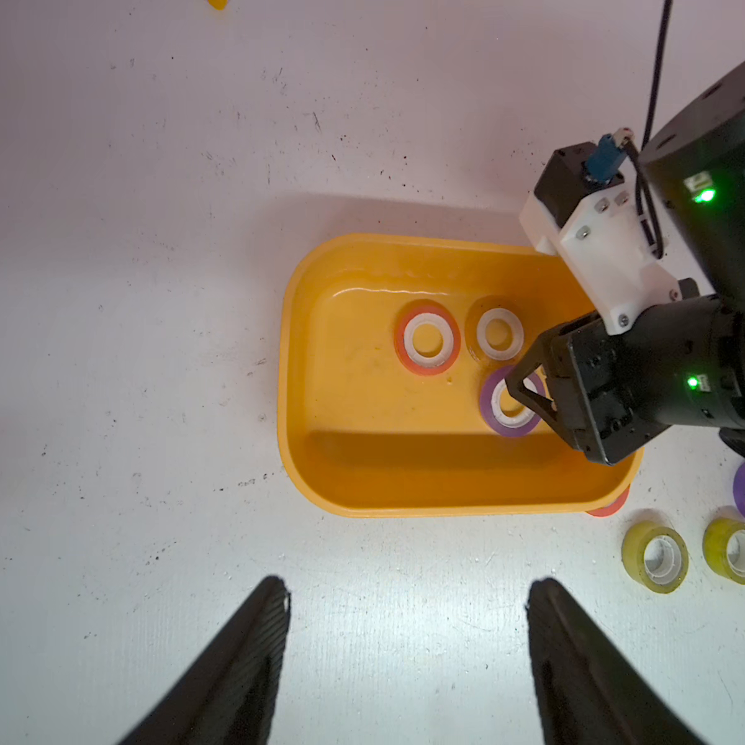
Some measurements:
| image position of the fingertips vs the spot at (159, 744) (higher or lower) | higher |
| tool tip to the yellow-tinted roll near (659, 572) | 33.9 cm |
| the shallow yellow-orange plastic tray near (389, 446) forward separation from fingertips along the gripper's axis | 19.7 cm |
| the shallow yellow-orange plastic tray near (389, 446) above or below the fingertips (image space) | above |
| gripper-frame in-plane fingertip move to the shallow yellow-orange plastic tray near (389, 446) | 1.2 cm left and 10.7 cm down |
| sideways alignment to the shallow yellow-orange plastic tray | 1.2 cm left |
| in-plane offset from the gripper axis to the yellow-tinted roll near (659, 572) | 20.8 cm right and 20.6 cm down |
